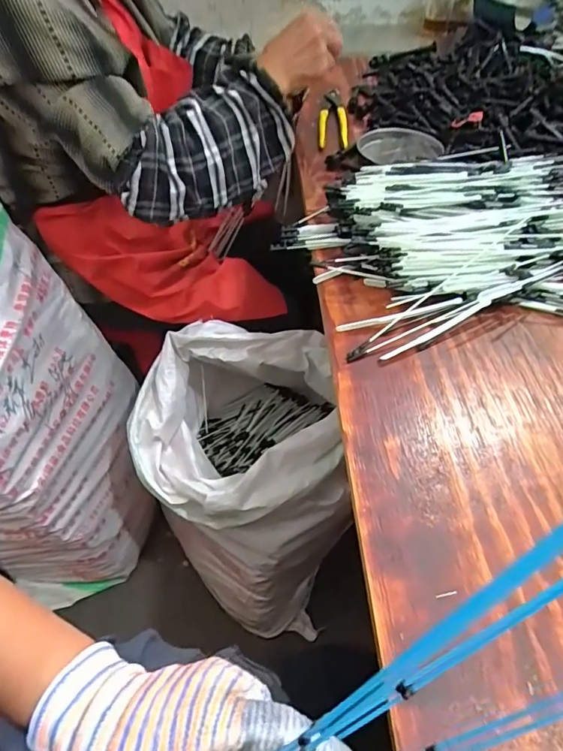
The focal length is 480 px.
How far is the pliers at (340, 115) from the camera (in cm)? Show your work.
Edge pixels: (338, 93), (340, 147)
True size across the line of sight ≈ 9.5 cm
Size in pixels = √((340 − 338)² + (147 − 93)²) = 54 px
Depth = focal length × true size / size in pixels = 480 × 9.5 / 54 = 84.4 cm
